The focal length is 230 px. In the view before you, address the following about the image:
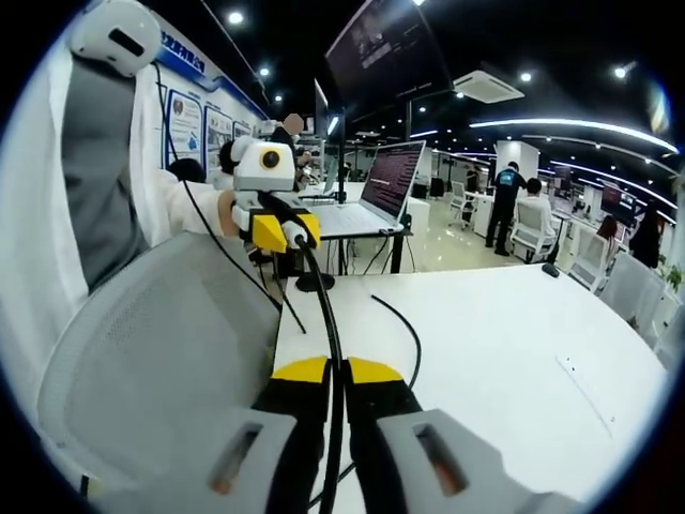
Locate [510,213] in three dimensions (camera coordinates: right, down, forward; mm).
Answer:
(2581, -689, 2713)

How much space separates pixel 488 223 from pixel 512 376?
4025mm

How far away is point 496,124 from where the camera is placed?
3654 mm

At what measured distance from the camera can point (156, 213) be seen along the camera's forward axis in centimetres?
25.4

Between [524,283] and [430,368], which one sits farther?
[524,283]

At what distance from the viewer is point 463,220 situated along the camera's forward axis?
13.710 feet

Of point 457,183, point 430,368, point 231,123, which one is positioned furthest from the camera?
point 457,183

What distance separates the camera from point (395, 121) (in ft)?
14.06

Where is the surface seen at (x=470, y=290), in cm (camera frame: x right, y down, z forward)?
(36.8, 9.2, 56.7)

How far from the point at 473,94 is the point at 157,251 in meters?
3.91

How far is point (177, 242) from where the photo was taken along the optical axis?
264 mm

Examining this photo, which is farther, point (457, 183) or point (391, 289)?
point (457, 183)

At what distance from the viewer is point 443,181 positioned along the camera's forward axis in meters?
5.16

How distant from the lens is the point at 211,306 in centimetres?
29.2

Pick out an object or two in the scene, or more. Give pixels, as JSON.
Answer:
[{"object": "cable", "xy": [328, 311]}]

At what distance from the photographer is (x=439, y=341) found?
1.297 feet

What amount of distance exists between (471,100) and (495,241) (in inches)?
110.59

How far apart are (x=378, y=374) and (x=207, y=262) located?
1.061ft
